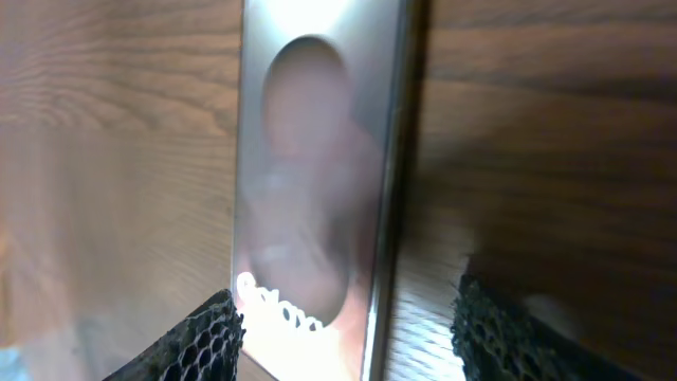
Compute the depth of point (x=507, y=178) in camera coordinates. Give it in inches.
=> 3.5 inches
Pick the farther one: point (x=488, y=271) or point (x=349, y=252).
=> point (x=349, y=252)
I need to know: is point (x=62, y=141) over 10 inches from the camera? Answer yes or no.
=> yes
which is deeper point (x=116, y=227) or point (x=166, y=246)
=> point (x=116, y=227)
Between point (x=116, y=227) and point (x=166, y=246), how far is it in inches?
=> 3.4 inches
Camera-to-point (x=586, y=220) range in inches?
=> 3.1 inches
